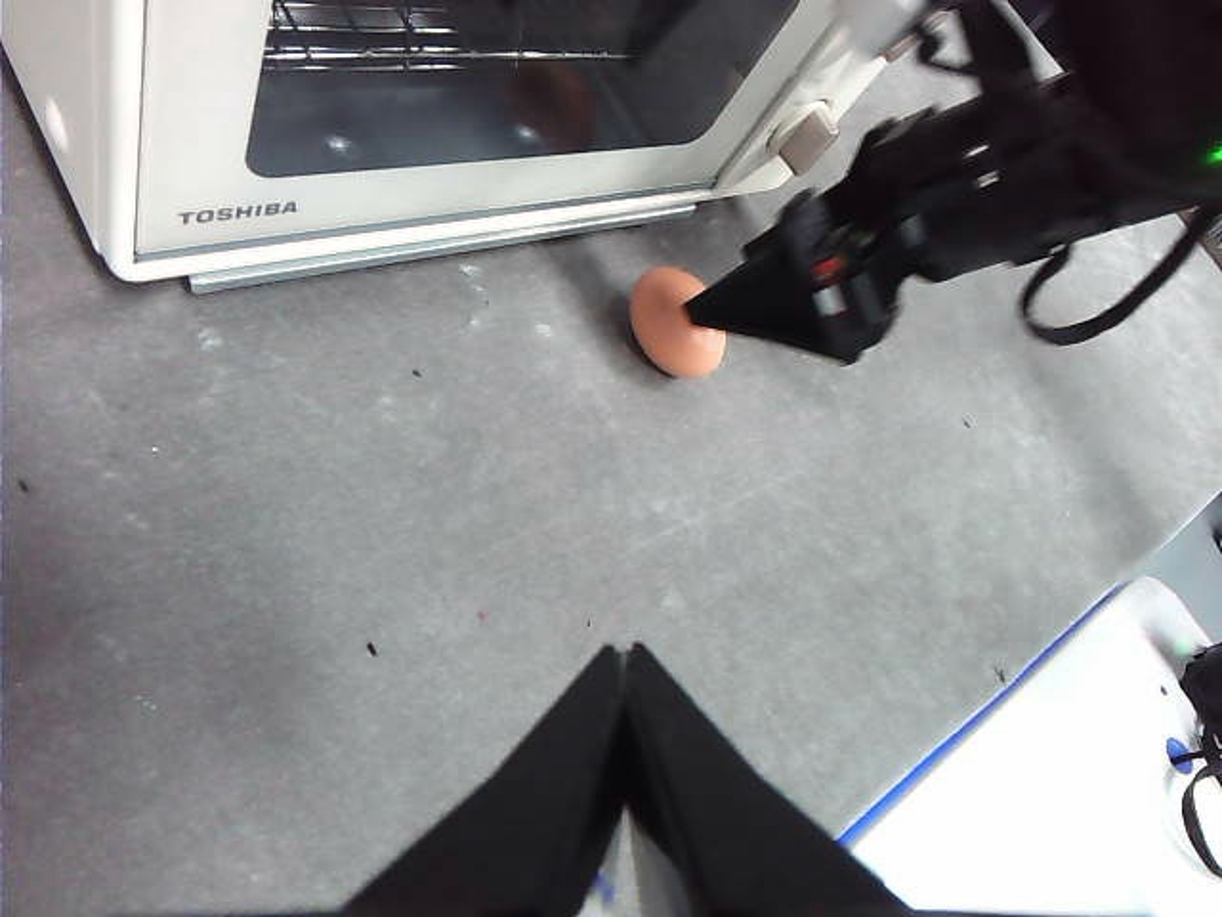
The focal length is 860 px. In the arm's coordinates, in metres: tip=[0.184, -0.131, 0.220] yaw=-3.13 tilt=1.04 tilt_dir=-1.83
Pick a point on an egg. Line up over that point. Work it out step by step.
Egg: at (684, 348)
Going straight down, the gripper lands at: (369, 901)
Gap right in the picture ~ 0.107 m
Gap up in the picture ~ 0.246 m
Picture right, in the arm's axes = (cos(yaw), sin(yaw)) = (cos(-3.13), sin(-3.13)) = (-1.000, -0.012)
Picture up, in the arm's axes = (-sin(yaw), cos(yaw)) = (0.012, -1.000)
Move = gap right * picture right + gap up * picture up = 0.107 * (-1.000, -0.012) + 0.246 * (0.012, -1.000) = (-0.104, -0.247) m
New position = tip + move = (0.184, -0.131) + (-0.104, -0.247) = (0.080, -0.378) m
Length of the move = sqrt((-0.104)**2 + (-0.247)**2) = 0.268 m
Lined up before the move (within 0.02 m)? 0.268 >= 0.02, so no
